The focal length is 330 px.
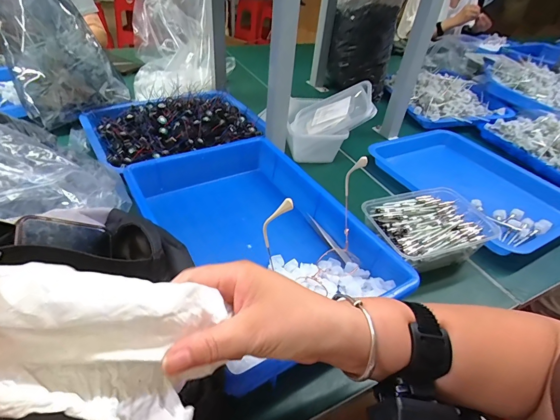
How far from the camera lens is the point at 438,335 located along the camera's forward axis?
25.5cm

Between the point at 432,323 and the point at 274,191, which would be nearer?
the point at 432,323

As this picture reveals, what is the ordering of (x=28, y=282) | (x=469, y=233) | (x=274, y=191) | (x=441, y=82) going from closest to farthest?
(x=28, y=282) → (x=469, y=233) → (x=274, y=191) → (x=441, y=82)

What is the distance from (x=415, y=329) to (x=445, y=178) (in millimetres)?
551

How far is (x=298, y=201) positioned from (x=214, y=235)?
0.474ft

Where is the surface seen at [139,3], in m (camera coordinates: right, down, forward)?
(-0.336, -0.492, 0.794)

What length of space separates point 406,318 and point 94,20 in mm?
1278

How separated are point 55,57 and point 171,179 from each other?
1.217ft

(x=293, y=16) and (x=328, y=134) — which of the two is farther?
(x=328, y=134)

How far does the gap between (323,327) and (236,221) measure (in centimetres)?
31.5

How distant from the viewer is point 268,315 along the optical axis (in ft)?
0.724

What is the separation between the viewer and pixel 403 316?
0.255 meters

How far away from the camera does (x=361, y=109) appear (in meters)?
0.630

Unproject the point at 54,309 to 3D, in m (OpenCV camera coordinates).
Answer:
(-0.110, 0.049, 0.163)

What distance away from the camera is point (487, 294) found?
456mm

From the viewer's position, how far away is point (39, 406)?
16.9cm

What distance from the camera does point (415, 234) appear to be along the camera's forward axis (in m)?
0.449

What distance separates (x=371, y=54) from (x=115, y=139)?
0.661 meters

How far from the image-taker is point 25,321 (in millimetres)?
159

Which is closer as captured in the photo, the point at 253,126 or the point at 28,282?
the point at 28,282

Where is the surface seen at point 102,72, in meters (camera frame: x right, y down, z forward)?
(-0.377, -0.291, 0.707)

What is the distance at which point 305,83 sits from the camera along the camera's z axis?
102.5 cm

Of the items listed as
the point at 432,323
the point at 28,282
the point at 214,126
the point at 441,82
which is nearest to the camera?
the point at 28,282
